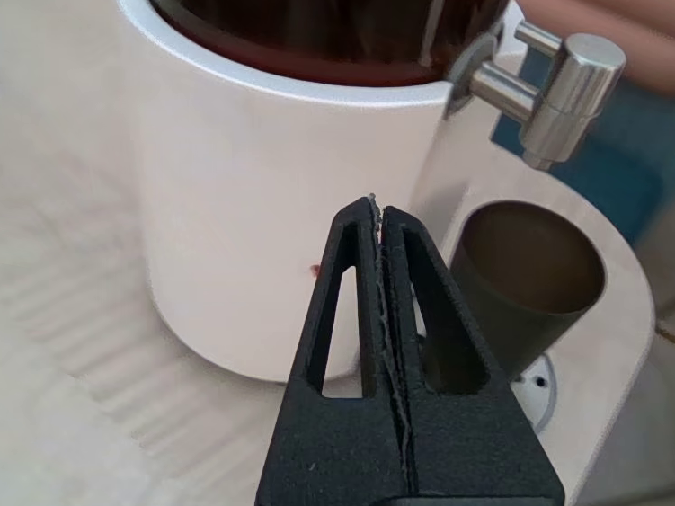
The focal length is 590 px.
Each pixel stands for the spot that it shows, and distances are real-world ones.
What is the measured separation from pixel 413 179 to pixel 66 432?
0.273 metres

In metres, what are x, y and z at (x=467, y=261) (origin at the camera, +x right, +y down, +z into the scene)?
(0.066, 0.005, 0.299)

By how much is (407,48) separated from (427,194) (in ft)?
0.295

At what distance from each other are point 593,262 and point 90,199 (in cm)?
41.0

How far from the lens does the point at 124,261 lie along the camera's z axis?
473 millimetres

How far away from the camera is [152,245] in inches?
14.25

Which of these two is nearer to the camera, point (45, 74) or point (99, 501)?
point (99, 501)

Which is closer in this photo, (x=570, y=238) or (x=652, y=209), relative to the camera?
(x=570, y=238)

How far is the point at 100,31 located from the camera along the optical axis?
69.0 centimetres

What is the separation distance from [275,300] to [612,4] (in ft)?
3.463

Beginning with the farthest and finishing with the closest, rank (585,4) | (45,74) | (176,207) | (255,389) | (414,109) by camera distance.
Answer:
1. (585,4)
2. (45,74)
3. (255,389)
4. (176,207)
5. (414,109)

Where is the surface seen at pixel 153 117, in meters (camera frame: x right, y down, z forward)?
(-0.088, -0.065, 0.276)

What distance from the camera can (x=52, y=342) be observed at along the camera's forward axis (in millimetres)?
413

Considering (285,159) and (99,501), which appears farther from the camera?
(99,501)

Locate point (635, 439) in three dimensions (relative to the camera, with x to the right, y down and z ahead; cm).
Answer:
(60.9, 38.0, 121.8)

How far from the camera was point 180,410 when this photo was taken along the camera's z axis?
39.5cm

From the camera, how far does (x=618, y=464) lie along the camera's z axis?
3.856ft

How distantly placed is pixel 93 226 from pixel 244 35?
31.3cm

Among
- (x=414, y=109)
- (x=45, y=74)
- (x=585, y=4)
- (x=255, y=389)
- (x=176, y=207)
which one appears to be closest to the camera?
(x=414, y=109)

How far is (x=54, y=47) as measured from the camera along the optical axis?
653 mm

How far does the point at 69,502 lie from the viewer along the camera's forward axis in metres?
0.344

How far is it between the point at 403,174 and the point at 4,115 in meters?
0.472

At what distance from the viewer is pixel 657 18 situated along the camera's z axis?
1.075 meters
